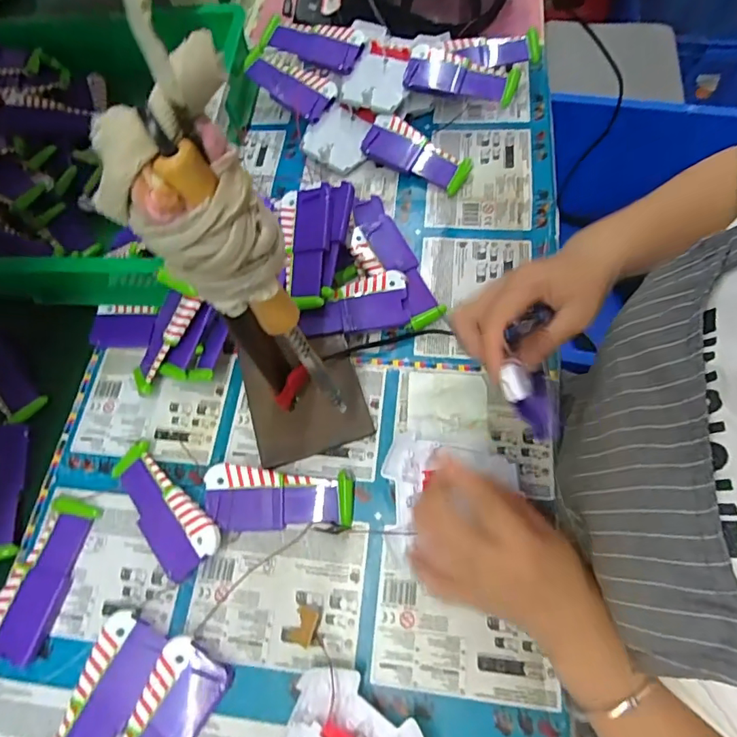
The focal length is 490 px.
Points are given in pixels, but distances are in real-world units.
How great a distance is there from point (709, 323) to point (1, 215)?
652 mm

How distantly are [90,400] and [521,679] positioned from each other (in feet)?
1.420

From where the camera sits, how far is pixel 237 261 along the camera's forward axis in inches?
8.52

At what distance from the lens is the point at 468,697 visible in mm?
357

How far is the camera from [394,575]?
391 mm

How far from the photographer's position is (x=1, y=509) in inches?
17.13

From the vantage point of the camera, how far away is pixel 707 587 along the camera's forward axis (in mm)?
220

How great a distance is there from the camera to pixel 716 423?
0.239m

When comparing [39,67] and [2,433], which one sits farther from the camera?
[39,67]

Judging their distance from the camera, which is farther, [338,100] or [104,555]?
[338,100]

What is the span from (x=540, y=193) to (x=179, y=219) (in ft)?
1.361

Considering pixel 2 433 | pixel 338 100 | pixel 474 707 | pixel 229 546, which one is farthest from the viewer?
pixel 338 100

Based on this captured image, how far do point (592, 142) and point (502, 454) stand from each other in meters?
0.672

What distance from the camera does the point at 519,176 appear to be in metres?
0.514

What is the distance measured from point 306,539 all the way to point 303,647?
0.076 metres

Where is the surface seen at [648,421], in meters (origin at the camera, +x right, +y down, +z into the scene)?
(0.155, 0.029, 0.272)

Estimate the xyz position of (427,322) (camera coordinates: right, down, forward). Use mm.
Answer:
(56, -44, 461)

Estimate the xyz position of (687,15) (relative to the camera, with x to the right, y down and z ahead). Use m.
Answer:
(0.721, -0.798, 1.072)

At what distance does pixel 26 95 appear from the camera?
21.93 inches

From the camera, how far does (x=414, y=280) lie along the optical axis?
0.470 m

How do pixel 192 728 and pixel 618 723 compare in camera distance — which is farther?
pixel 192 728

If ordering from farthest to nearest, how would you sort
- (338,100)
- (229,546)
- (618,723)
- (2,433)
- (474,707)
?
(338,100)
(2,433)
(229,546)
(474,707)
(618,723)

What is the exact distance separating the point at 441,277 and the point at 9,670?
0.481m
